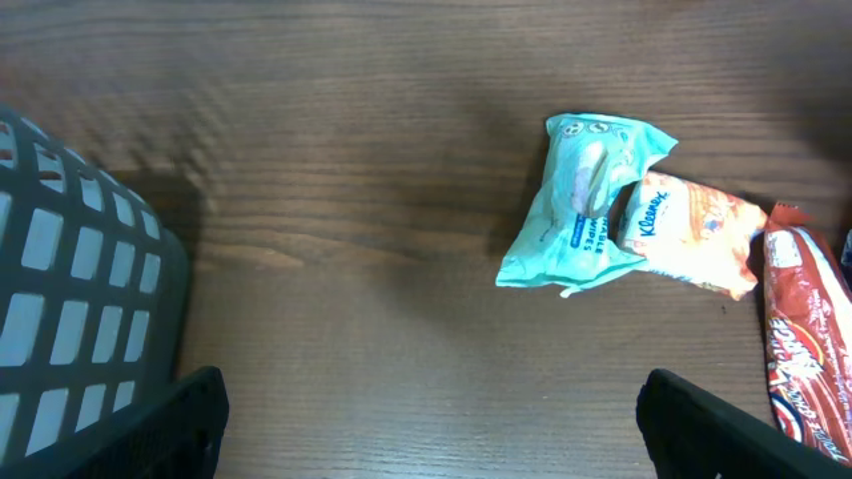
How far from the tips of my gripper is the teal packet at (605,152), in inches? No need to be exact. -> About 8 in straight-line.
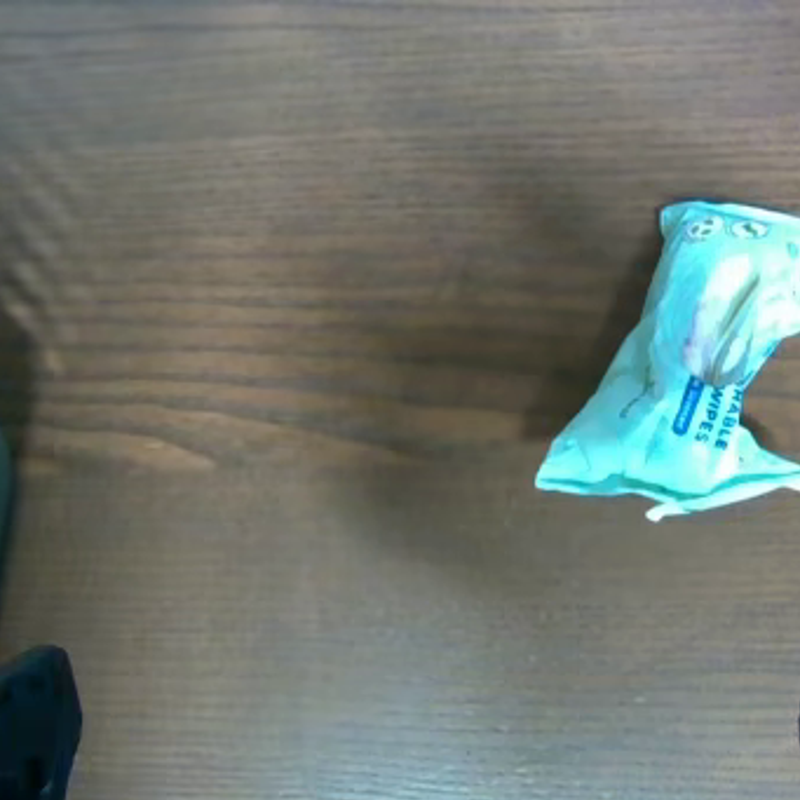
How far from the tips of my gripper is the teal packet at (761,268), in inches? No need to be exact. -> About 8 in straight-line.
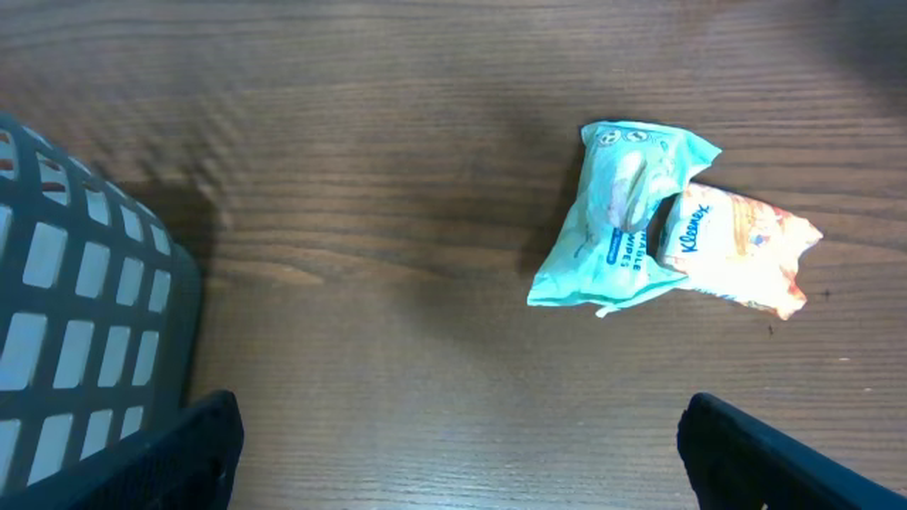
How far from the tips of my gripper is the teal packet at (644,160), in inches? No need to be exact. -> About 8 in straight-line.
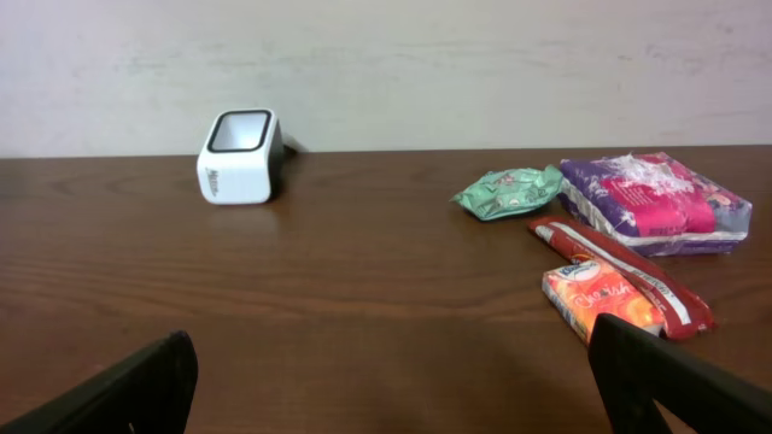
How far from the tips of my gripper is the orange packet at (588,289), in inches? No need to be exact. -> About 10 in straight-line.
